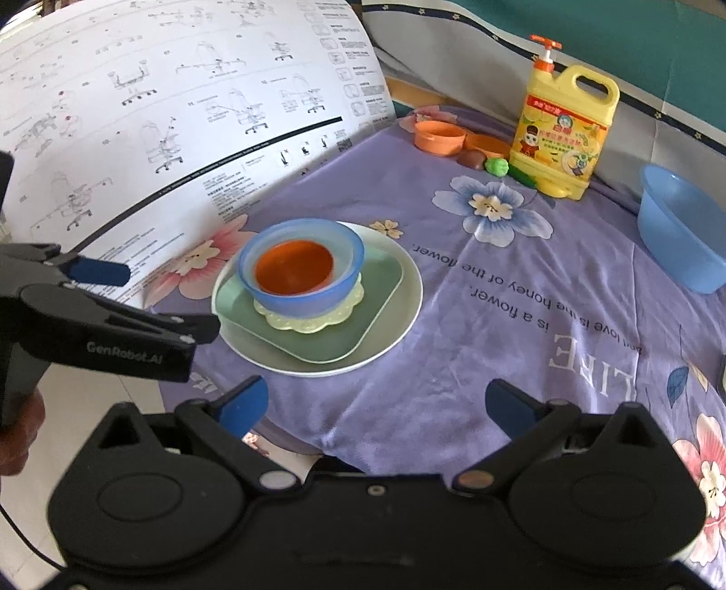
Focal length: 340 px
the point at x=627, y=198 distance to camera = 500 mm
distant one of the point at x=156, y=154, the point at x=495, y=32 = the point at x=495, y=32
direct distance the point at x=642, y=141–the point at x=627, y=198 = 128 mm
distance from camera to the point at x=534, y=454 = 63 mm
